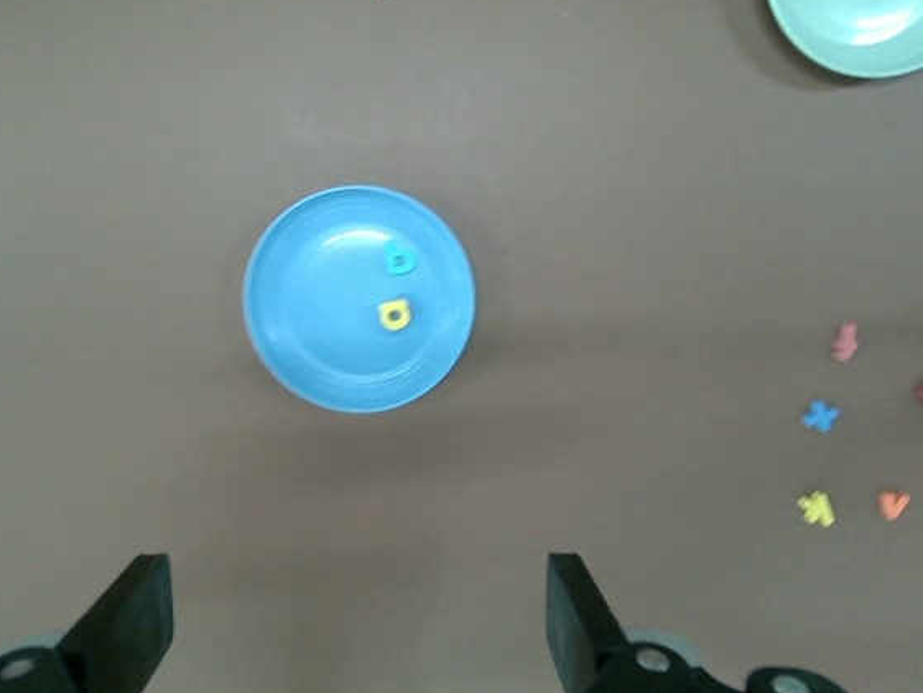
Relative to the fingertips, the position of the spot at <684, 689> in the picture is lower.
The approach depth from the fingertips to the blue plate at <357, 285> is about 40.8 cm.
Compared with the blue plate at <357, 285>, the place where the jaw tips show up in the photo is lower.
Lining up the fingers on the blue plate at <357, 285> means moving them 2.9 cm to the left and 6.3 cm up.
